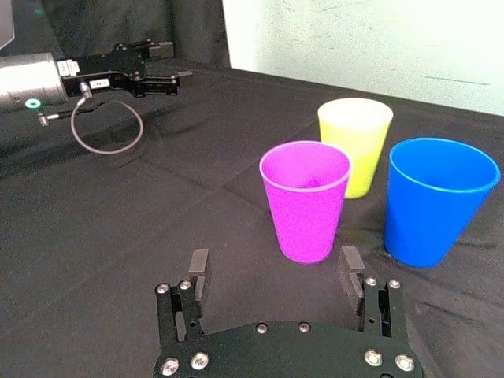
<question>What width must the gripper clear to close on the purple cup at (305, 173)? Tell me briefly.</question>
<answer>It measures about 54 millimetres.</answer>
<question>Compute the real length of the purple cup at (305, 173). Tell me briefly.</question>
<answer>93 millimetres.</answer>
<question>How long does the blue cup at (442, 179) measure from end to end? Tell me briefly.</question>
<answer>89 millimetres, roughly.</answer>
